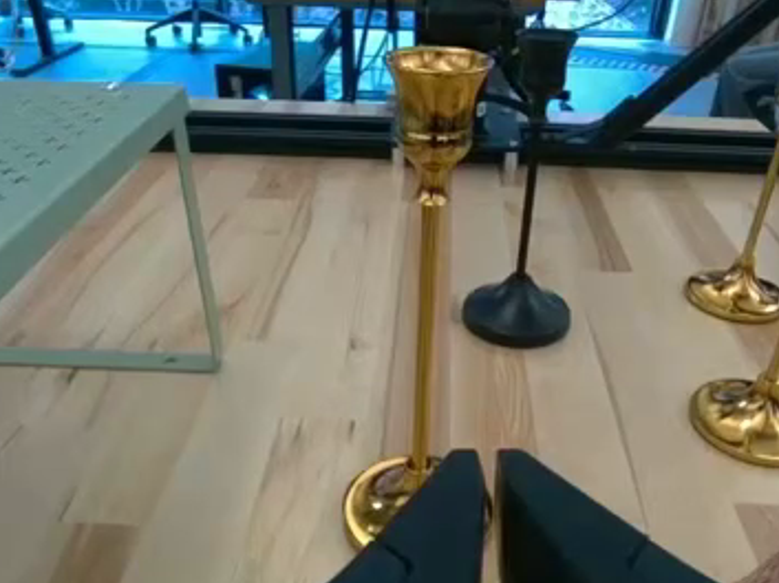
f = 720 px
Suppose the black candle stick holder located at (513, 310) moved straight down the image without any sideways drift. Would it end up in the left half of the frame?
Answer:
No
Would a gripper entering from the right border of the photo reach the shiny gold candlestick located at (758, 422) sooner than one entering from the left border?
Answer:
Yes
